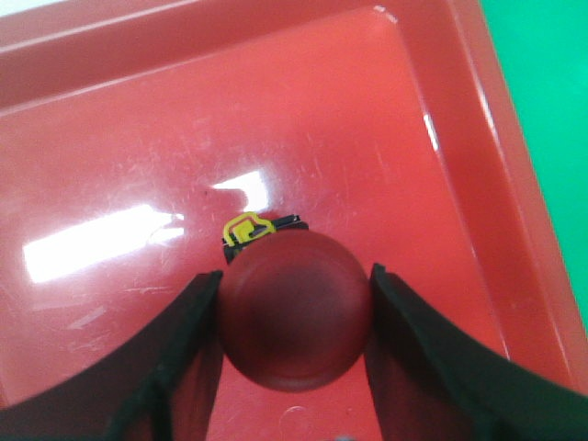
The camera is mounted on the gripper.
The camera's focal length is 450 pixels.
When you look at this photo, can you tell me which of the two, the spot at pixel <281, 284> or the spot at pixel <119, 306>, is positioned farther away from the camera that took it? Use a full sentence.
Comparing the spot at pixel <119, 306> and the spot at pixel <281, 284>, the more distant object is the spot at pixel <119, 306>.

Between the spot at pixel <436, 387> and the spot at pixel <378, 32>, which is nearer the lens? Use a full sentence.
Of the two, the spot at pixel <378, 32> and the spot at pixel <436, 387>, the one nearest the camera is the spot at pixel <436, 387>.

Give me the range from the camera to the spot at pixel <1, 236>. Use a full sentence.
The estimated depth of the spot at pixel <1, 236> from the camera is 18.5 centimeters.

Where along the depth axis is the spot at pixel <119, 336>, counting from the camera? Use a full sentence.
The distance between the lens and the spot at pixel <119, 336> is 19.3 centimeters.

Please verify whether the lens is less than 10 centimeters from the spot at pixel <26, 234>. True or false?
False.

